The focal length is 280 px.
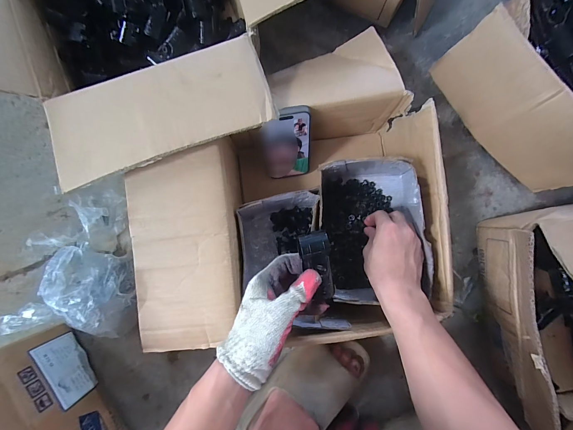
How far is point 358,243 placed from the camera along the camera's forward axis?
0.467 meters

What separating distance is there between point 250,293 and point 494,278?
0.390 m

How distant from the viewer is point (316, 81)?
0.415 m

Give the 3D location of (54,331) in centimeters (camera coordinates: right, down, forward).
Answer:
(-38.4, 19.3, 45.6)

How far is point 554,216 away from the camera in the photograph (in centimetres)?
39.0

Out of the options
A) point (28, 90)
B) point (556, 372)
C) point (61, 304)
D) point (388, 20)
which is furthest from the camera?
point (388, 20)

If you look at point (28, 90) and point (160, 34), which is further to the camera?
point (160, 34)

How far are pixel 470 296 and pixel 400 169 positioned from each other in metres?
0.268

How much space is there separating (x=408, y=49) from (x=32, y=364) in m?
0.814

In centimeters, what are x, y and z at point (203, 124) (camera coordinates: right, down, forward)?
(-10.8, -11.7, 35.6)

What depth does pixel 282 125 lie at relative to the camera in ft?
1.272

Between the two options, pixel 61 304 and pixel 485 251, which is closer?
pixel 61 304

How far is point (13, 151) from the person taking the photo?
51.5 centimetres

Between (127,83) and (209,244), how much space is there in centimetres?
24.4

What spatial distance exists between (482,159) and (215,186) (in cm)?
49.5

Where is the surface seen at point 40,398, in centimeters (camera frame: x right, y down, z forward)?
(-34.6, 25.7, 38.7)

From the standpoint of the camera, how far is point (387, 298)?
34.8 cm

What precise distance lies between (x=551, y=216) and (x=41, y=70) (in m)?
0.767

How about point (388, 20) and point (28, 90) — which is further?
point (388, 20)

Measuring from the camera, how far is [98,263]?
376 mm

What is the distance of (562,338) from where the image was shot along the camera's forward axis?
0.421 meters

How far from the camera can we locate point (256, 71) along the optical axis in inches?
14.51

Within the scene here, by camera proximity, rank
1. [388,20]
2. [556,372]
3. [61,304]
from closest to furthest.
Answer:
[61,304]
[556,372]
[388,20]
